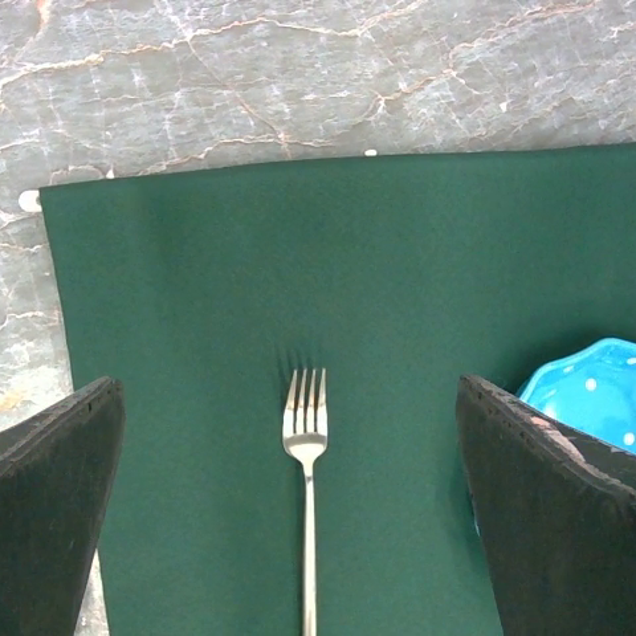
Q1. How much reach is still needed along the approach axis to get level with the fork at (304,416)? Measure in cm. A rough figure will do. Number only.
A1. 9

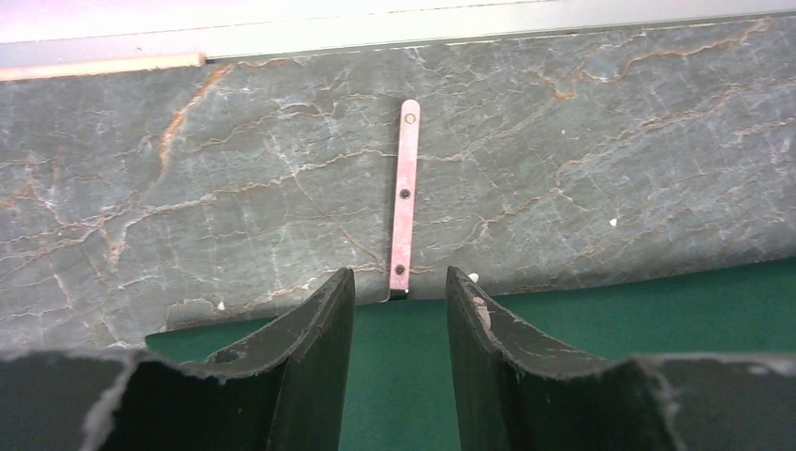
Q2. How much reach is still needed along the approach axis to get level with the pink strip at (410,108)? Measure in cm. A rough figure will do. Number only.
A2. 14

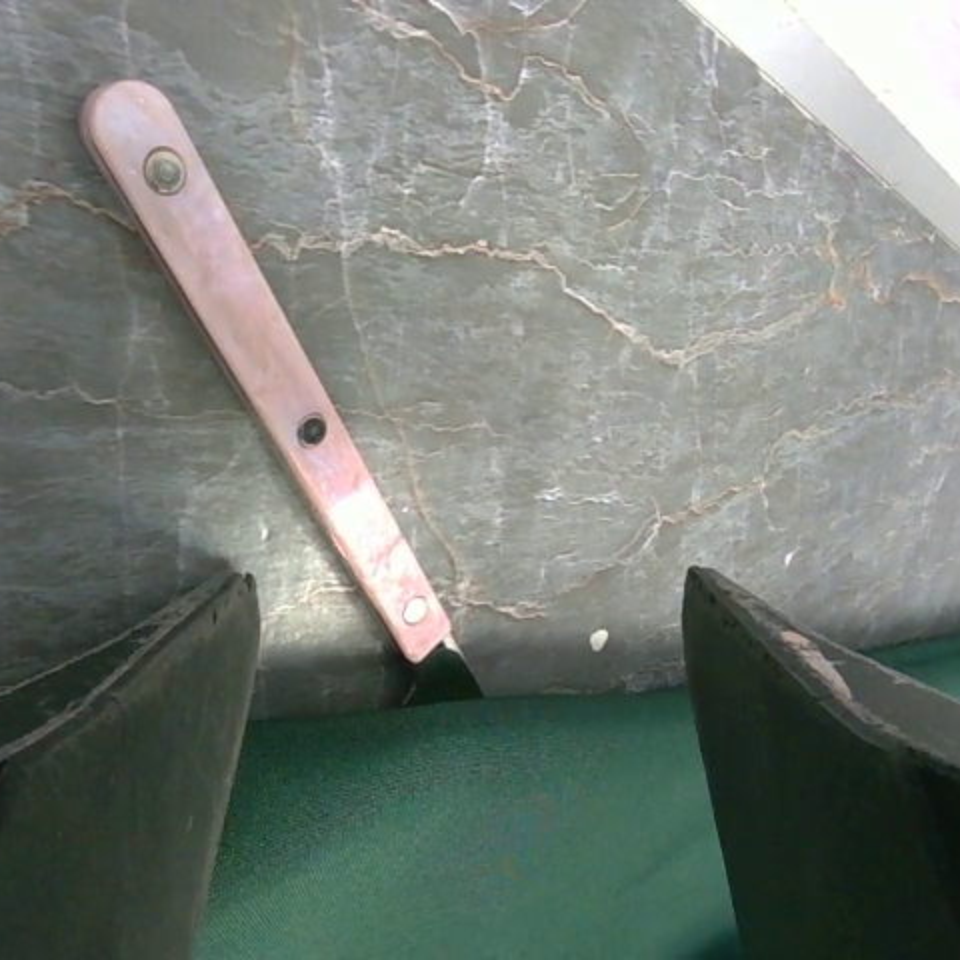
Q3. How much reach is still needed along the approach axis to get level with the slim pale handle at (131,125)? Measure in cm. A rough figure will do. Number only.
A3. 3

